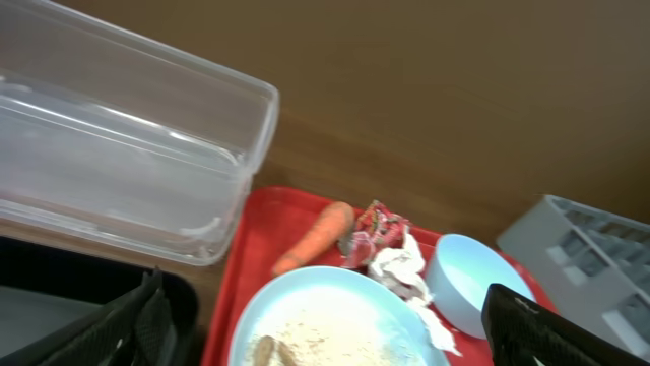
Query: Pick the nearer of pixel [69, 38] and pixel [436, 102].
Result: Pixel [69, 38].
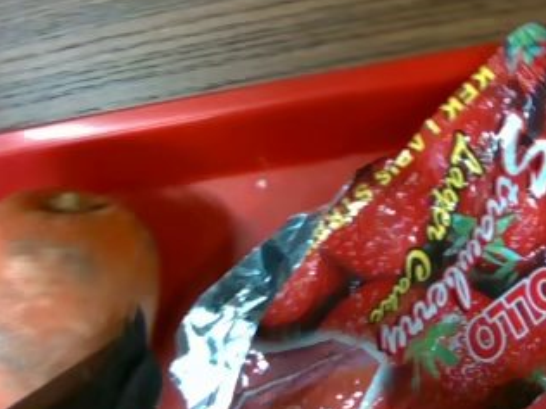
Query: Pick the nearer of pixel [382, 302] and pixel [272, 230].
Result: Pixel [382, 302].
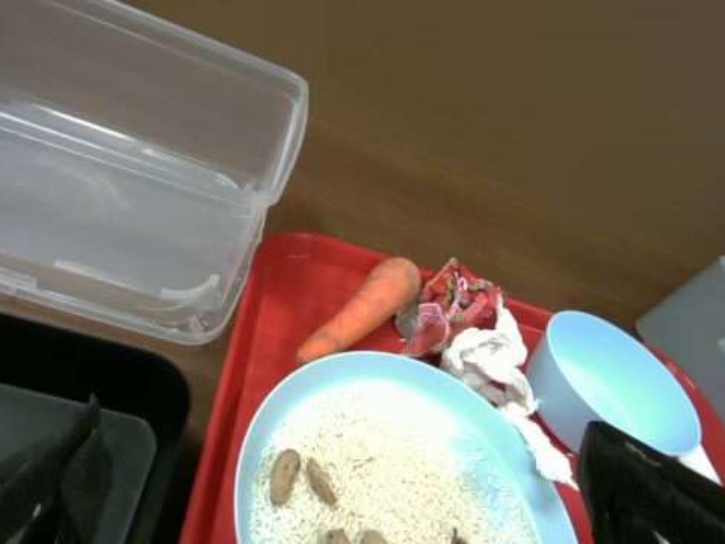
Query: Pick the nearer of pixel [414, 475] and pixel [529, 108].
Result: Pixel [414, 475].
